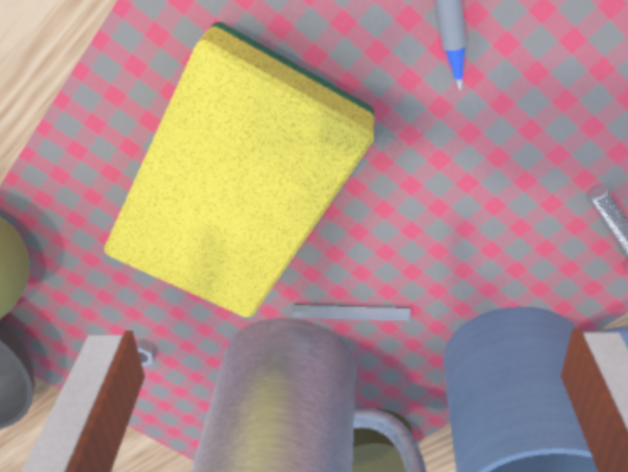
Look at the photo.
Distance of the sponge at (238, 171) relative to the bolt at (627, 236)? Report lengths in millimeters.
167 millimeters
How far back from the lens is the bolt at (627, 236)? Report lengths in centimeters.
25.7 centimeters
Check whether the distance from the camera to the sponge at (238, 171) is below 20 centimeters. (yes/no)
No
